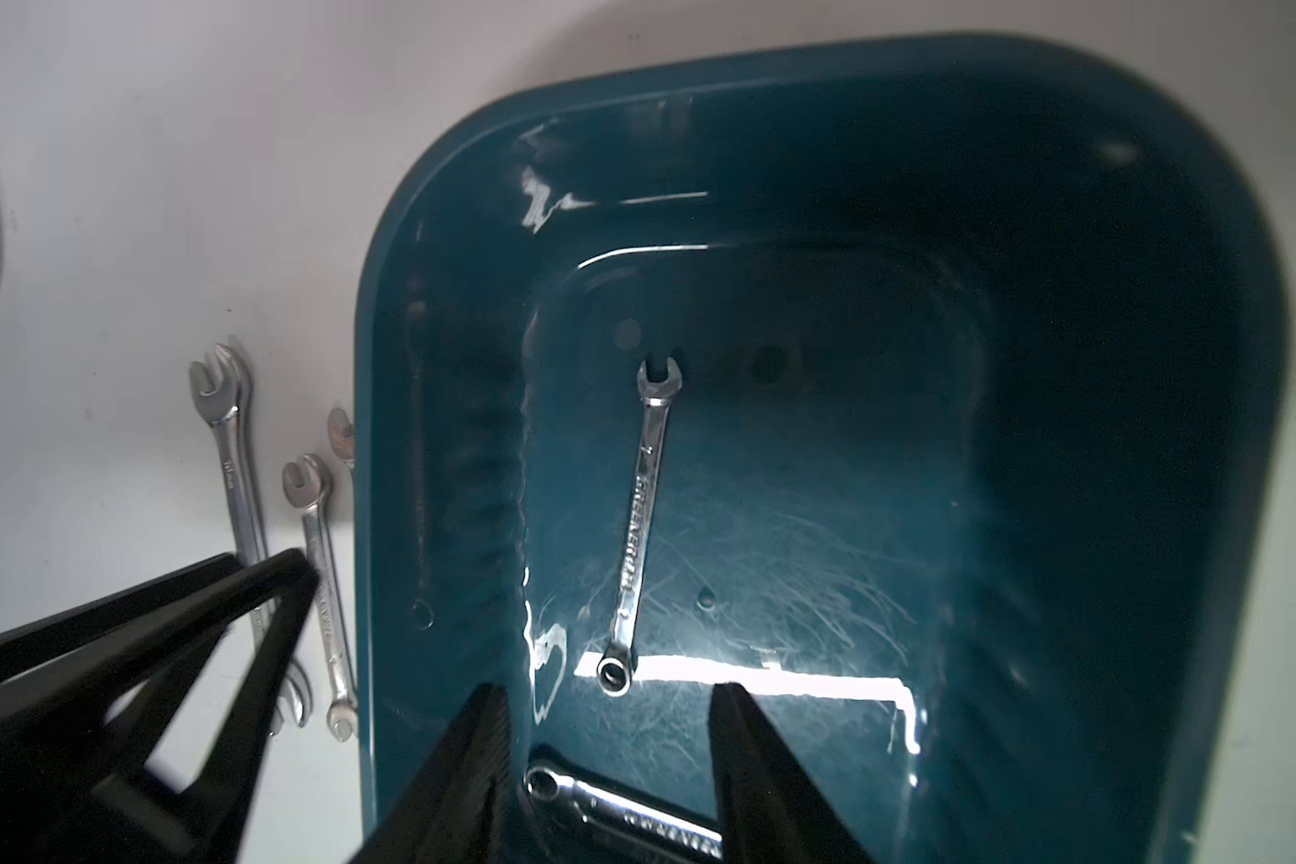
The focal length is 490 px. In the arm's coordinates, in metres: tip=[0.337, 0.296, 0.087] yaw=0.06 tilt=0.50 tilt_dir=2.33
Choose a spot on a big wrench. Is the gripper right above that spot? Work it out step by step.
Big wrench: pixel (306, 477)
Going straight down, the gripper lands at: (676, 571)
Gap right in the image ≈ -0.166 m
Gap up in the image ≈ 0.019 m
Image right, in the arm's axes = (cos(yaw), sin(yaw)) = (cos(0.06), sin(0.06)) = (0.998, 0.060)
Image up, in the arm's axes = (-sin(yaw), cos(yaw)) = (-0.060, 0.998)
Move = gap right × image right + gap up × image up = -0.166 × (0.998, 0.060) + 0.019 × (-0.060, 0.998) = (-0.167, 0.009) m
New position = tip + move = (0.337, 0.296) + (-0.167, 0.009) = (0.170, 0.305) m
Length of the move = √((-0.167)² + 0.009²) = 0.167 m
Lined up (within 0.02 m)? 0.167 ≥ 0.02, so no
